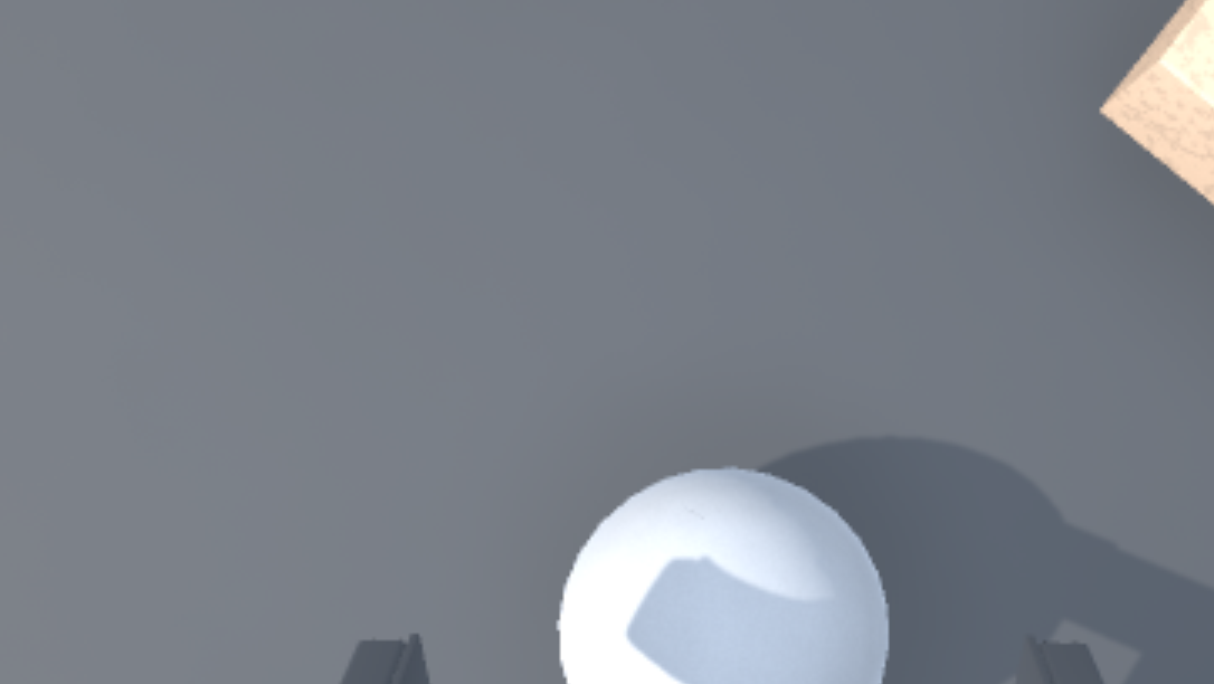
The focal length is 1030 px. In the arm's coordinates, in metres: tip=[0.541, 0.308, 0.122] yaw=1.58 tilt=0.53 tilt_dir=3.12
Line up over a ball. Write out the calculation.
Ball: at (722, 635)
Where the gripper would land: (718, 631)
Error right in the image ≈ 0.001 m
Error up in the image ≈ -0.001 m
Image right, in the arm's axes = (cos(yaw), sin(yaw)) = (cos(1.58), sin(1.58)) = (-0.009, 1.000)
Image up, in the arm's axes = (-sin(yaw), cos(yaw)) = (-1.000, -0.009)
Move = error right × image right + error up × image up = 0.001 × (-0.009, 1.000) + (-0.001) × (-1.000, -0.009) = (0.001, 0.001) m
Target = tip + move = (0.541, 0.308) + (0.001, 0.001) = (0.542, 0.309) m
Length of the move = √(0.001² + 0.001²) = 0.001 m
Lined up already (within 0.02 m)? 0.001 < 0.02, so yes
